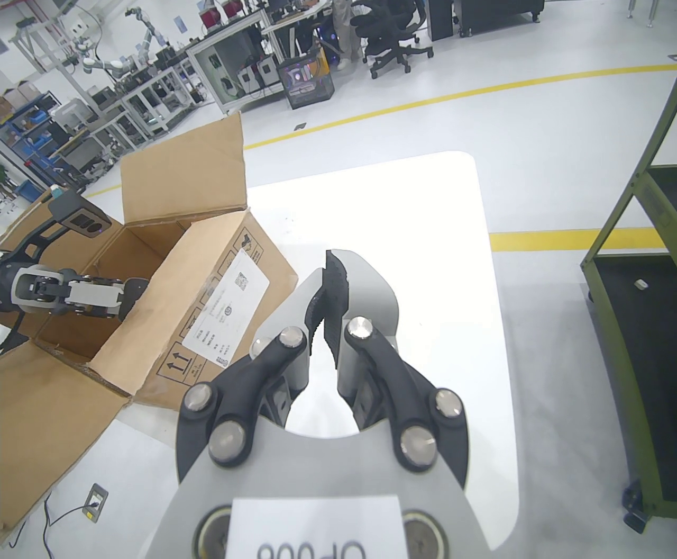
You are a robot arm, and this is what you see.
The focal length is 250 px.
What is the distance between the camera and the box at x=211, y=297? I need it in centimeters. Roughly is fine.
Around 28 centimeters.
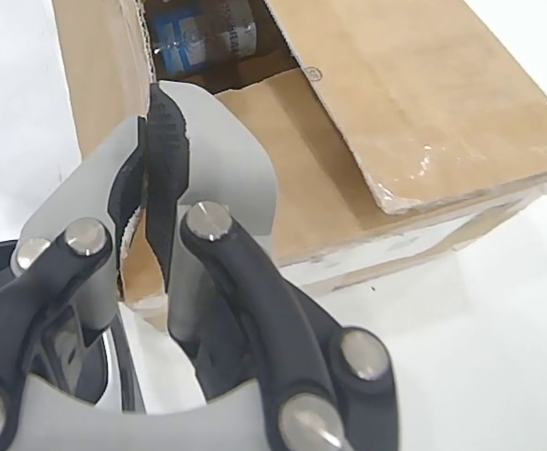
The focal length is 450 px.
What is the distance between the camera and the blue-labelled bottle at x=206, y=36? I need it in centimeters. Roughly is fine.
Around 37 centimeters.
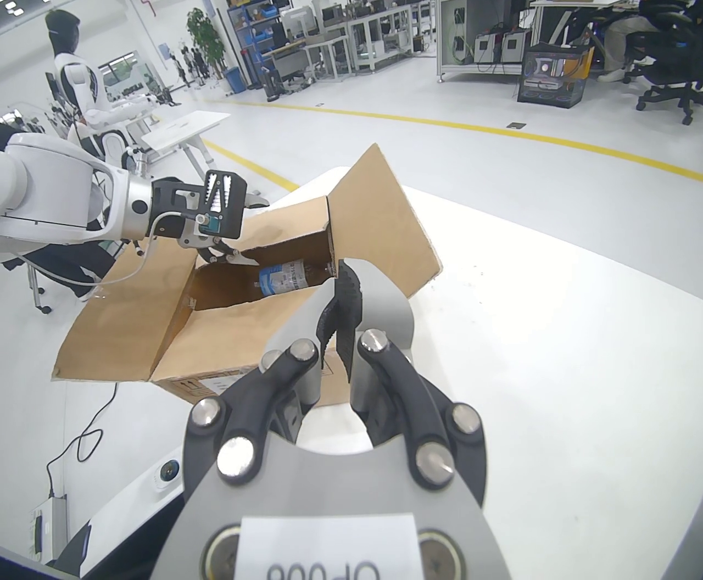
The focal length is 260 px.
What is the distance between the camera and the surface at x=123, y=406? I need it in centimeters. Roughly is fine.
Around 115 centimeters.
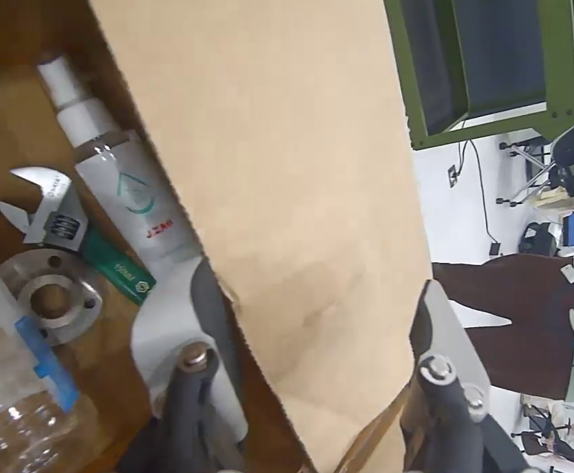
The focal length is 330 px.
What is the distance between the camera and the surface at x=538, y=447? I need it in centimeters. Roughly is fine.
Around 331 centimeters.
